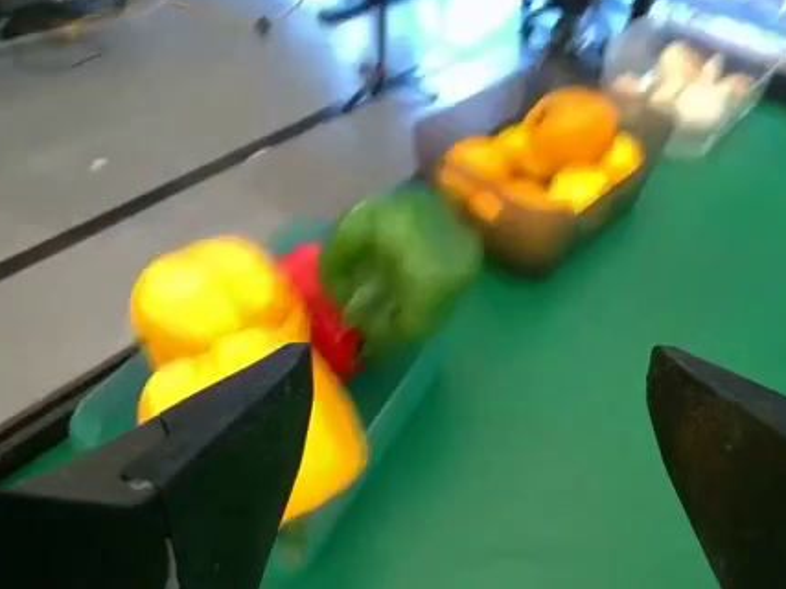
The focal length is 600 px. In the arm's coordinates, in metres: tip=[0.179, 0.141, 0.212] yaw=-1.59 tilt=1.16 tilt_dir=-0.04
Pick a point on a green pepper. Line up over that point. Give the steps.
Green pepper: at (402, 251)
Spot straight below the gripper: below the image
Gap right in the image: about -0.020 m
Gap up in the image: about 0.141 m
Image right, in the arm's axes = (cos(yaw), sin(yaw)) = (cos(-1.59), sin(-1.59)) = (-0.019, -1.000)
Image up, in the arm's axes = (-sin(yaw), cos(yaw)) = (1.000, -0.019)
Move = gap right * image right + gap up * image up = -0.020 * (-0.019, -1.000) + 0.141 * (1.000, -0.019) = (0.141, 0.017) m
New position = tip + move = (0.179, 0.141) + (0.141, 0.017) = (0.320, 0.158) m
Distance to move = sqrt(0.141^2 + 0.017^2) = 0.142 m
Lined up already (within 0.02 m)? 0.142 >= 0.02, so no
